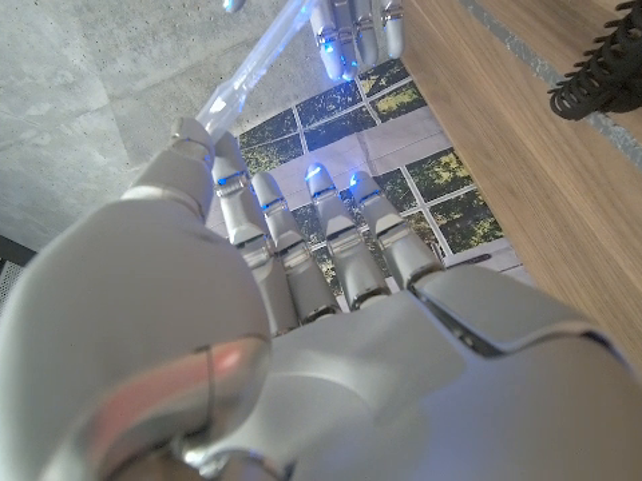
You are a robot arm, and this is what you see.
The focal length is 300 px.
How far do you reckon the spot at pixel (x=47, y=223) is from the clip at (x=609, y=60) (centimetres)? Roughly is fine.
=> about 152 centimetres
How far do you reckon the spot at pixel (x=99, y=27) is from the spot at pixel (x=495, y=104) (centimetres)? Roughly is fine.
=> about 86 centimetres
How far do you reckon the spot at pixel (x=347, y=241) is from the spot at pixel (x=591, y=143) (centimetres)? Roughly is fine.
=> about 32 centimetres
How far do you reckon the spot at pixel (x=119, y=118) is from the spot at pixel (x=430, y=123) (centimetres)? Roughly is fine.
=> about 86 centimetres
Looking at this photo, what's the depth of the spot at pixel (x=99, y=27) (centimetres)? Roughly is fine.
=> about 70 centimetres
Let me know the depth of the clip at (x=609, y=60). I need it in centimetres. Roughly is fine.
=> about 24 centimetres
